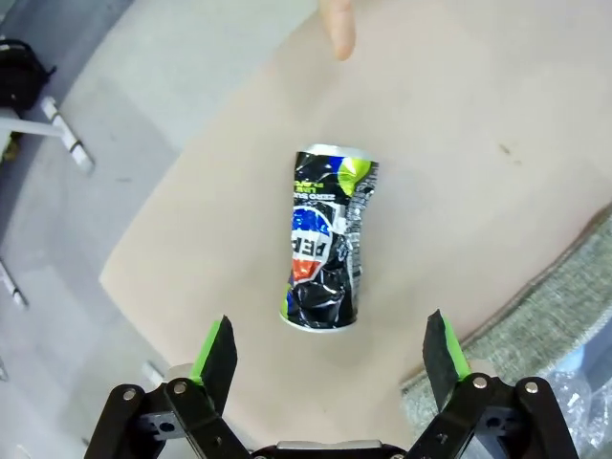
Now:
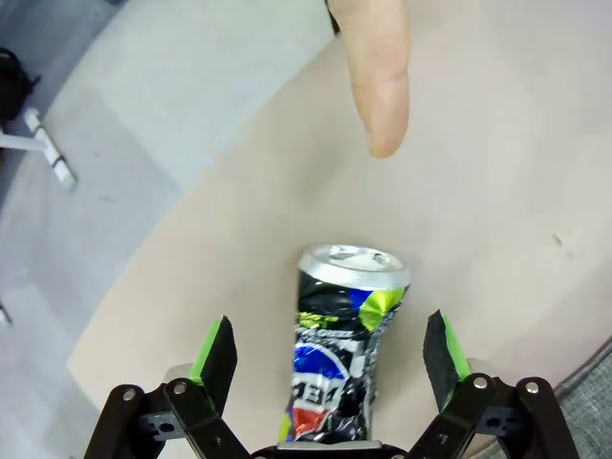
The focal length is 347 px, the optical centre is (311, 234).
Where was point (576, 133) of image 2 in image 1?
[515, 68]
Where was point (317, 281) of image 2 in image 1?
[308, 154]
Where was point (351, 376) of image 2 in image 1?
[336, 233]
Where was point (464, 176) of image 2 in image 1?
[421, 99]
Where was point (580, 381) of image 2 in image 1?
[546, 278]
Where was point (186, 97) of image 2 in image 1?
[199, 82]
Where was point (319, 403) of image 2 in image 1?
[312, 254]
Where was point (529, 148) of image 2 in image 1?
[473, 79]
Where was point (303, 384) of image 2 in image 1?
[299, 239]
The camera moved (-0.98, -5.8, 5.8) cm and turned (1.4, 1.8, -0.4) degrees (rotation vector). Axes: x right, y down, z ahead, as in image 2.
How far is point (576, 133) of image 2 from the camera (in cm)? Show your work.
In image 1: (515, 68)
Lens distortion: too large to triangulate
Depth by eye ≈ 15.6 cm
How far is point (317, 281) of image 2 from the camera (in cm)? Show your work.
In image 1: (308, 154)
Lens distortion: small
Without the rotation = (308, 154) rotated by (-1.4, -1.8, 0.4) degrees = (298, 163)
Shift in y = 163 − 281 = -118 px
Pixels from centre = 163 − 234 = -71 px
Depth = (focal length × move down − pixels from centre × move ahead) / shift = (347 × (-5.8) − (-71) × 5.8) / (-118) = (-2012.6 − (-411.8)) / (-118) = -1600.8 / (-118) = 13.6 cm
